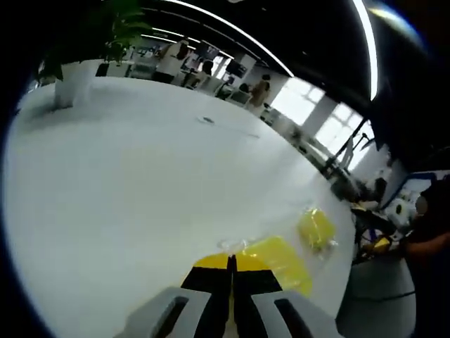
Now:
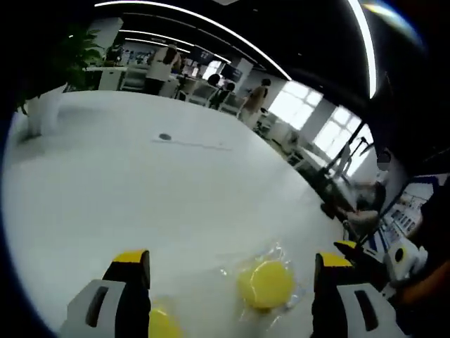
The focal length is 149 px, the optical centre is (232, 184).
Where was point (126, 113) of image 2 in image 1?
[163, 97]
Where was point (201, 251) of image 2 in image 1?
[271, 204]
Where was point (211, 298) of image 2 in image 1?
[287, 238]
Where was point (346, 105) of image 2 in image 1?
[347, 102]
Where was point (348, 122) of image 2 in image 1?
[349, 119]
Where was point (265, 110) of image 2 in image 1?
[268, 106]
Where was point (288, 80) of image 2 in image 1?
[290, 77]
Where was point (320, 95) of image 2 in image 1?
[322, 92]
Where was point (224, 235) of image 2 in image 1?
[280, 195]
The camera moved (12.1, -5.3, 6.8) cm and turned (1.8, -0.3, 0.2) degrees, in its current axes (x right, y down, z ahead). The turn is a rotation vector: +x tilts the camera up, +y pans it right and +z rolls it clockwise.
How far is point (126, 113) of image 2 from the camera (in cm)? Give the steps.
Match in image 1: (163, 97)
Lens distortion: too large to triangulate
Depth ≈ 39.3 cm
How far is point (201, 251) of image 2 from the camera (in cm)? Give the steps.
Match in image 1: (271, 204)
Lens distortion: too large to triangulate
Depth ≈ 20.3 cm
